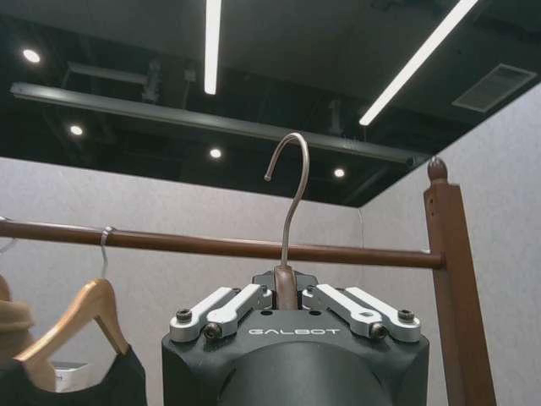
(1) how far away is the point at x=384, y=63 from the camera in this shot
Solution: The z-distance from the camera to the point at x=384, y=63 is 316.5 centimeters.
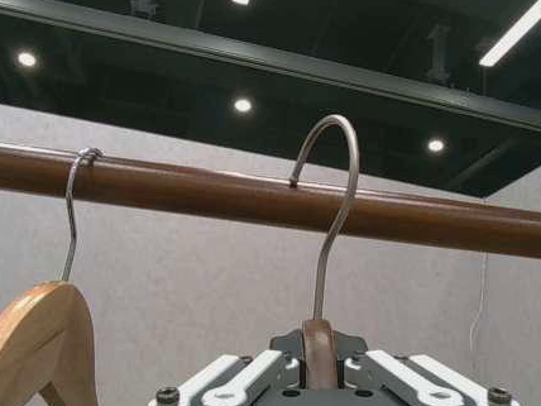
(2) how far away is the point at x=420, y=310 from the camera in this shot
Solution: The z-distance from the camera to the point at x=420, y=310 is 202.9 centimeters.
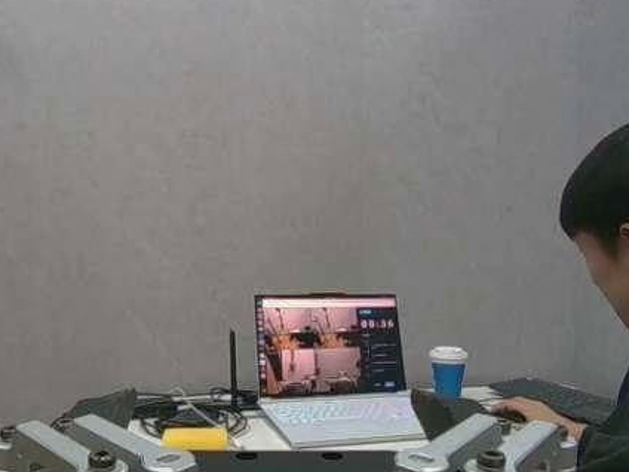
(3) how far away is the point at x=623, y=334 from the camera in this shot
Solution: The z-distance from the camera to the point at x=623, y=334 is 154.5 centimeters.
